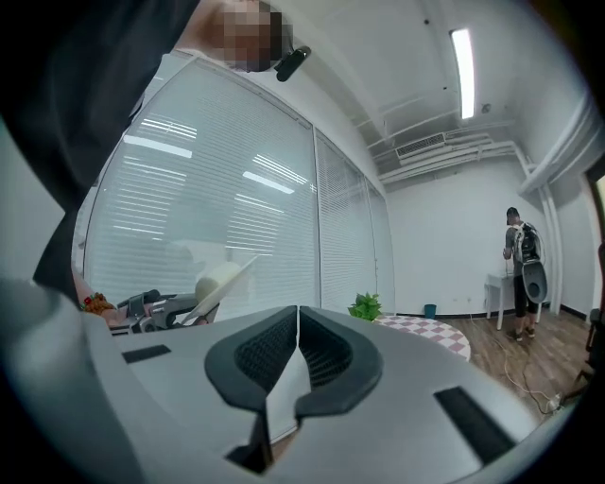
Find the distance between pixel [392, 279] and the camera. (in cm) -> Roughly 224.4cm from the viewpoint.
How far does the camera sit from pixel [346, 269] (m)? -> I'd estimate 1.110m.
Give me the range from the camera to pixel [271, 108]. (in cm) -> It's 80.8cm away.
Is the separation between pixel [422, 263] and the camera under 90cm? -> No.
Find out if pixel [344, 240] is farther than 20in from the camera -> Yes.
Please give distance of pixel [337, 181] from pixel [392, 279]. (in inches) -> Around 81.3in, point to point.
